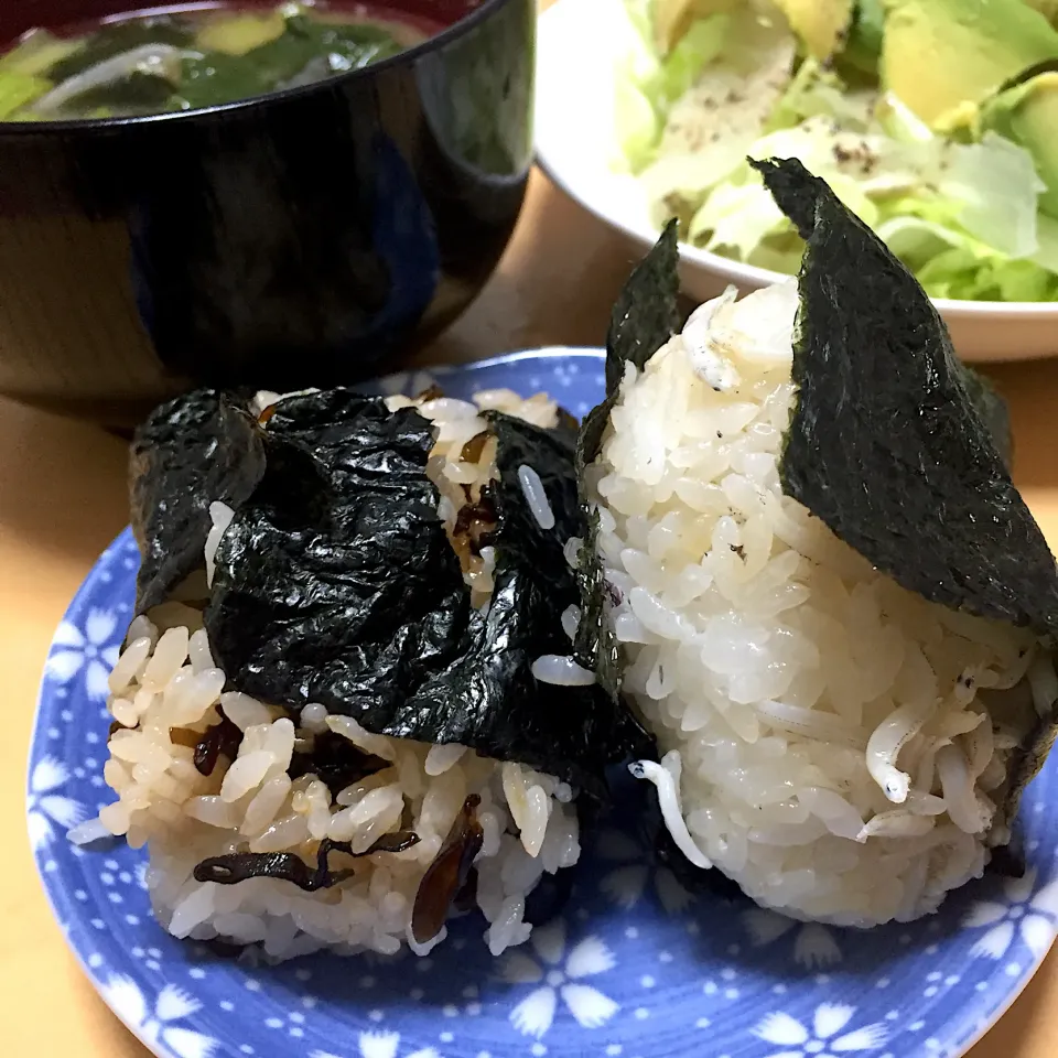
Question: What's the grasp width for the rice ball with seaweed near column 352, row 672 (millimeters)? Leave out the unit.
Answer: 67

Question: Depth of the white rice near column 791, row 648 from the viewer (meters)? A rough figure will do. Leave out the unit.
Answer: 0.20

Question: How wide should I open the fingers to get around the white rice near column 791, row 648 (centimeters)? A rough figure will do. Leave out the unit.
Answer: 5

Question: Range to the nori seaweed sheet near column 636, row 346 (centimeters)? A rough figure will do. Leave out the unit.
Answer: 24

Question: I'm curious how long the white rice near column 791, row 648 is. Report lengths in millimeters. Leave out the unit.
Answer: 75

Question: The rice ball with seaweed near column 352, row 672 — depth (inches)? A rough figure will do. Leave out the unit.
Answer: 8

